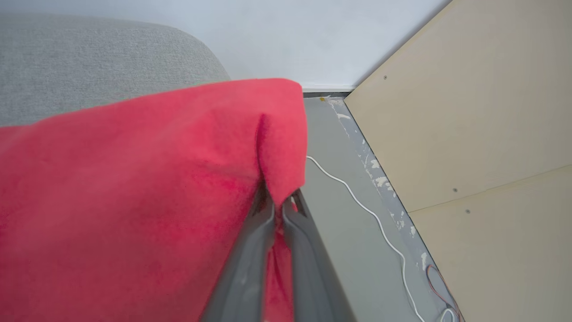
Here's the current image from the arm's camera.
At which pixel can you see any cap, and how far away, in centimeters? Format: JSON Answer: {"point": null, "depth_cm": null}
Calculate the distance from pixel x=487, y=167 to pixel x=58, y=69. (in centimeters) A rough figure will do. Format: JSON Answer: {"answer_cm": 87}
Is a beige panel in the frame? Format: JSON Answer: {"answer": true}
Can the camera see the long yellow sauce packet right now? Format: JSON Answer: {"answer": false}
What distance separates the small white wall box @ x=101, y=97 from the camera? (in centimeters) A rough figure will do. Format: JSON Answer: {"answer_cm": null}
